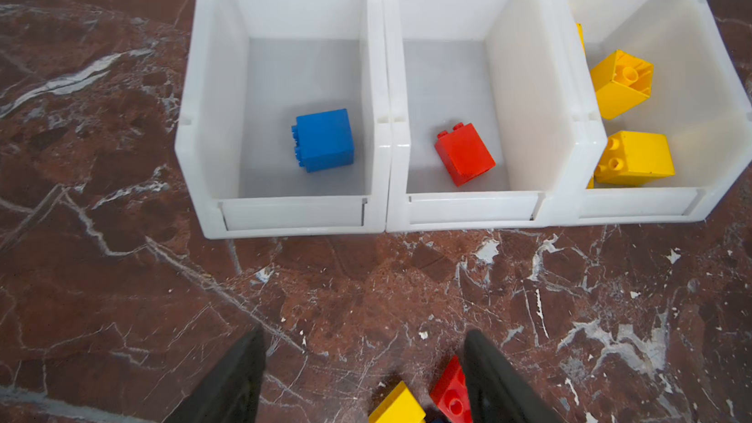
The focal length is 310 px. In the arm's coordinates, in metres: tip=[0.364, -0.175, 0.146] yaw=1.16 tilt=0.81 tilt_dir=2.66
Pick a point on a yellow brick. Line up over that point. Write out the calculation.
Yellow brick: at (396, 418)
Spot straight below the gripper: (346, 315)
Error right in the picture ≈ 0.033 m
Error up in the picture ≈ -0.055 m
Picture right, in the arm's axes = (cos(yaw), sin(yaw)) = (cos(1.16), sin(1.16)) = (0.399, 0.917)
Picture up, in the arm's axes = (-sin(yaw), cos(yaw)) = (-0.917, 0.399)
Move = error right * picture right + error up * picture up = 0.033 * (0.399, 0.917) + (-0.055) * (-0.917, 0.399) = (0.064, 0.008) m
New position = tip + move = (0.364, -0.175) + (0.064, 0.008) = (0.428, -0.167) m
Distance to move = sqrt(0.064^2 + 0.008^2) = 0.064 m
Lined up before the move (within 0.02 m)? 0.064 >= 0.02, so no
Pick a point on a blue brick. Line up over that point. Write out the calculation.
Blue brick: at (320, 133)
Spot straight below the gripper: (346, 315)
Error right in the picture ≈ -0.020 m
Error up in the picture ≈ 0.117 m
Picture right, in the arm's axes = (cos(yaw), sin(yaw)) = (cos(1.16), sin(1.16)) = (0.399, 0.917)
Picture up, in the arm's axes = (-sin(yaw), cos(yaw)) = (-0.917, 0.399)
Move = error right * picture right + error up * picture up = -0.020 * (0.399, 0.917) + 0.117 * (-0.917, 0.399) = (-0.115, 0.028) m
New position = tip + move = (0.364, -0.175) + (-0.115, 0.028) = (0.249, -0.147) m
Distance to move = sqrt((-0.115)^2 + 0.028^2) = 0.118 m
Lined up before the move (within 0.02 m)? 0.118 >= 0.02, so no
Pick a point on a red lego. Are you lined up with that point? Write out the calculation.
Red lego: at (466, 157)
Spot straight below the gripper: (346, 315)
Error right in the picture ≈ 0.094 m
Error up in the picture ≈ 0.107 m
Picture right, in the arm's axes = (cos(yaw), sin(yaw)) = (cos(1.16), sin(1.16)) = (0.399, 0.917)
Picture up, in the arm's axes = (-sin(yaw), cos(yaw)) = (-0.917, 0.399)
Move = error right * picture right + error up * picture up = 0.094 * (0.399, 0.917) + 0.107 * (-0.917, 0.399) = (-0.061, 0.129) m
New position = tip + move = (0.364, -0.175) + (-0.061, 0.129) = (0.303, -0.046) m
Distance to move = sqrt((-0.061)^2 + 0.129^2) = 0.143 m
Lined up (within 0.02 m)? 0.143 >= 0.02, so no
